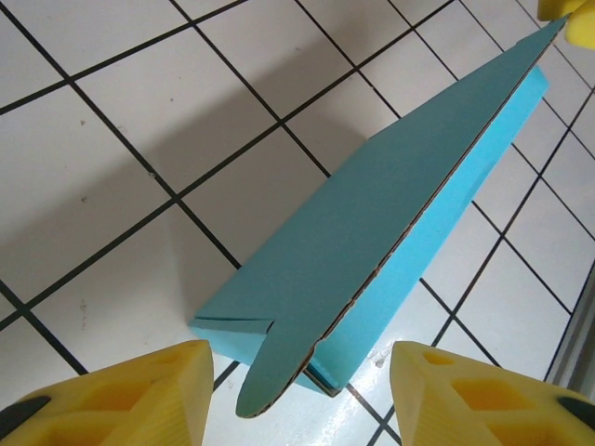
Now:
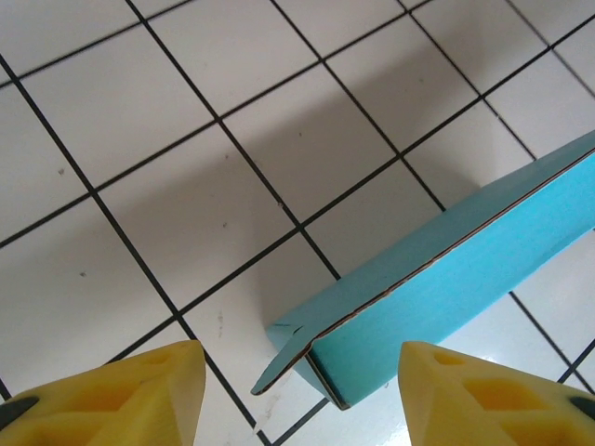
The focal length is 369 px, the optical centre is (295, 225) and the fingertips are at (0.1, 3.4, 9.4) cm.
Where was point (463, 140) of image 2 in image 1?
[347, 102]
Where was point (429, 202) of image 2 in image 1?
[312, 166]
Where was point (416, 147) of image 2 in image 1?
[297, 114]
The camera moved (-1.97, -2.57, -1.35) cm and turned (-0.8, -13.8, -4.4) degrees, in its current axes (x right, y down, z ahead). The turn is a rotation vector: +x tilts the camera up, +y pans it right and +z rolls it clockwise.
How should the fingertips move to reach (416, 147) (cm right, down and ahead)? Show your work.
Match in image 1: (297, 114)
Lens distortion: small
With the camera's turn undone = (297, 114) rotated by (0.8, 13.8, 4.4) degrees = (397, 108)
Shift in y = 108 − 147 = -39 px
Pixels from centre = 108 − 225 = -117 px
Depth = (focal length × move down − pixels from centre × move ahead) / shift = (369 × (-2.57) − (-117) × (-1.35)) / (-39) = (-948.33 − 157.95) / (-39) = -1106.28 / (-39) = 28.4 cm
Right of the camera = (x − centre x) × depth / focal length = (416 − 295) × 28.4 / 369 = 9.3 cm
Down from the camera = (y − centre y) × depth / focal length = (147 − 225) × 28.4 / 369 = -6.0 cm
Offset = (right, down, depth) − fingertips = (9.3, -6.0, 28.4) − (0.1, 3.4, 9.4) = (9.2, -9.4, 19.0) cm
Between the fingers? no
